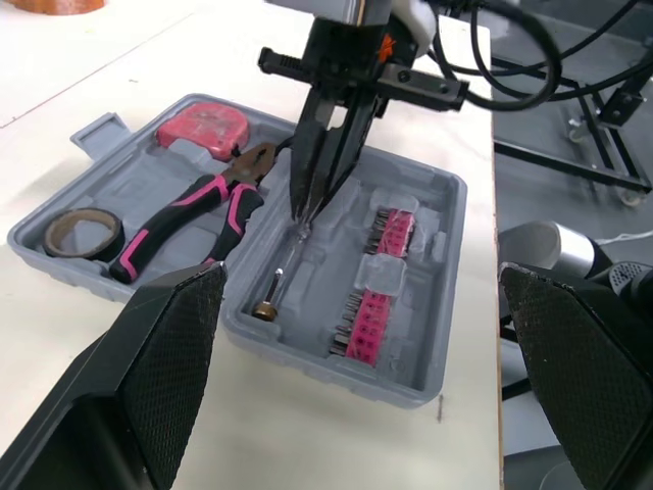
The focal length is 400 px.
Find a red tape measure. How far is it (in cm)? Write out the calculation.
Location: (202, 129)
Edge pixels: (170, 119), (248, 138)
Span in the image = √((248 - 170)² + (138 - 119)²) = 80 px
Actual span ≈ 6.3 cm
Distance = focal length · actual span / span in the image = 400 · 6.3 / 80 = 31.5 cm
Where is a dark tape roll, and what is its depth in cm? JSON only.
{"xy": [83, 233], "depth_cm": 23.4}
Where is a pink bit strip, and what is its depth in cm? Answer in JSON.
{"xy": [368, 329], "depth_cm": 21.6}
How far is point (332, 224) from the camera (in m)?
0.271
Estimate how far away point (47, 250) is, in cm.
22.0
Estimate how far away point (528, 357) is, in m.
0.090
